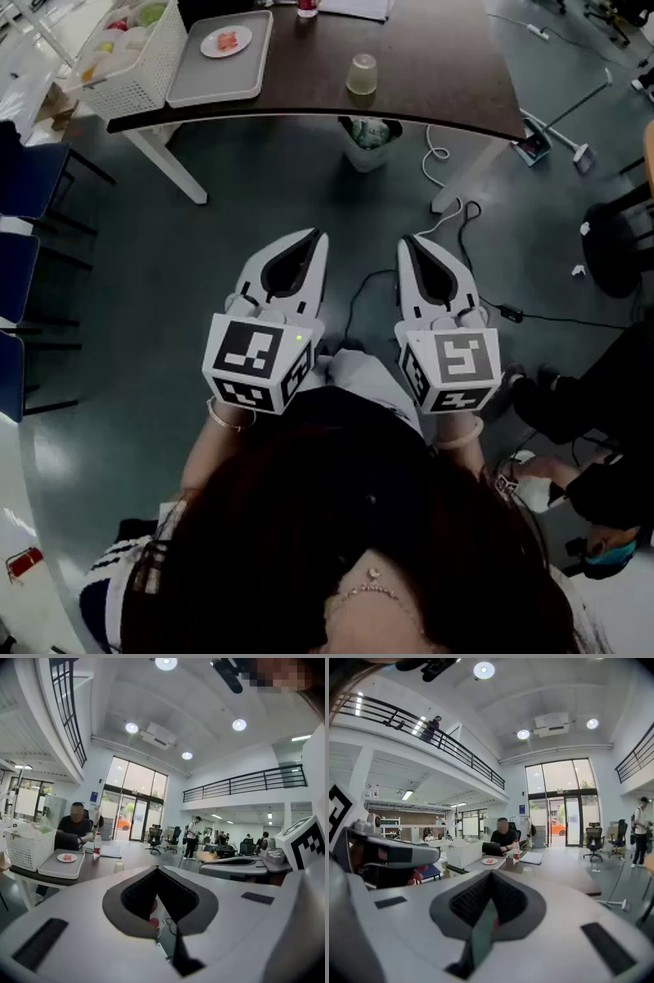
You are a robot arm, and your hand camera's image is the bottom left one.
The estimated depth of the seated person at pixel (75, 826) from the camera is 1.00 meters.
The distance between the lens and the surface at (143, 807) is 5.04 meters.
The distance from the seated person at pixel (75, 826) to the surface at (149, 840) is 2.72 meters.
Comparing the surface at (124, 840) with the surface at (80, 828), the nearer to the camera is the surface at (80, 828).
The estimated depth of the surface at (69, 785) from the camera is 2.82 meters.
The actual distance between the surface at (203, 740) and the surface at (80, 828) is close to 5.48 meters.
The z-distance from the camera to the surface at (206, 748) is 3.88 meters.
